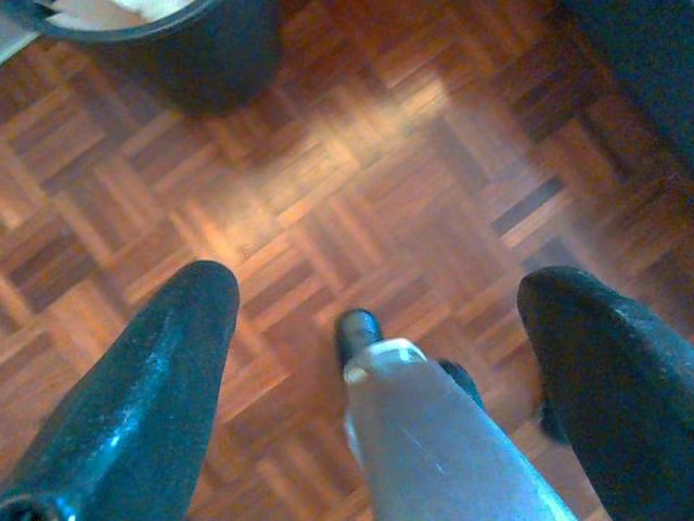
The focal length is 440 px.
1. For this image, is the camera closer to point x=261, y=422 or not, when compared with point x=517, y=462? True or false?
false
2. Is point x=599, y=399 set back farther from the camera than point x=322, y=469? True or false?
false
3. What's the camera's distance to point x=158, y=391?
0.062 metres
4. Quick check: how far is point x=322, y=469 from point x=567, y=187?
0.549 metres
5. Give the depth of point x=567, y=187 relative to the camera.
0.648 metres
